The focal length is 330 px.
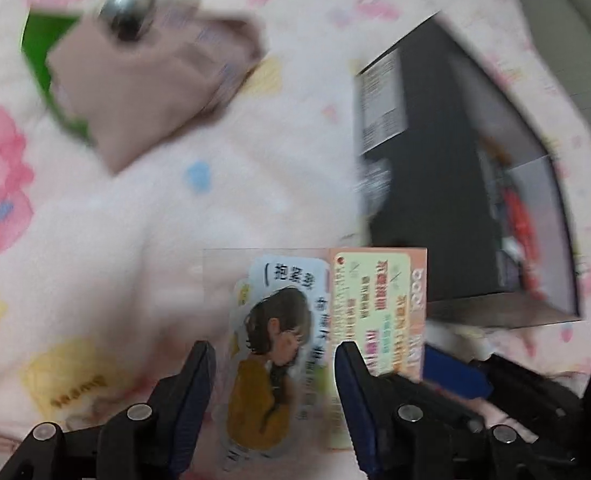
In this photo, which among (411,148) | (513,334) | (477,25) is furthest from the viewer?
(477,25)

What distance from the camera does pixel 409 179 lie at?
0.222 meters

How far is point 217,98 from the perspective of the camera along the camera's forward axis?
16.5 cm

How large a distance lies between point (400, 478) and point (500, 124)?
0.414m

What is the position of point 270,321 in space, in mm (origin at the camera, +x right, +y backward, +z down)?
(-11, -142, 36)

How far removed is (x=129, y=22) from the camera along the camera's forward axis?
13.2 cm

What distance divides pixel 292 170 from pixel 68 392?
174 millimetres

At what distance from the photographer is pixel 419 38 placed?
0.781 ft

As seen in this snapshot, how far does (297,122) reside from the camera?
0.725 feet

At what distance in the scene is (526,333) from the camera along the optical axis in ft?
1.136

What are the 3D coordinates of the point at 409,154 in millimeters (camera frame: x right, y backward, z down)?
(83, -227, -63)

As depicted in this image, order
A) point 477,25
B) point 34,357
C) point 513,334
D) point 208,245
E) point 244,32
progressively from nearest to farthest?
point 34,357
point 208,245
point 244,32
point 513,334
point 477,25

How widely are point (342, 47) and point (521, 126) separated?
247mm

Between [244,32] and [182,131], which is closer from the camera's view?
[182,131]

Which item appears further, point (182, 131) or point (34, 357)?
point (182, 131)

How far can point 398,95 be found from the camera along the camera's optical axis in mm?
249

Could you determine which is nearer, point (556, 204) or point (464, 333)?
point (464, 333)

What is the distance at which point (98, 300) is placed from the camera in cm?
12.4

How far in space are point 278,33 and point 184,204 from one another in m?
0.174

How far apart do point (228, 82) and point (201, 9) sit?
0.106 m

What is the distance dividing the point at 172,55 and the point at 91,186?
0.076m

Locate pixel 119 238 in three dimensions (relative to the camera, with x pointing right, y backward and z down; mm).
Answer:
(-81, -138, -1)

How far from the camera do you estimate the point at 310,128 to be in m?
0.227
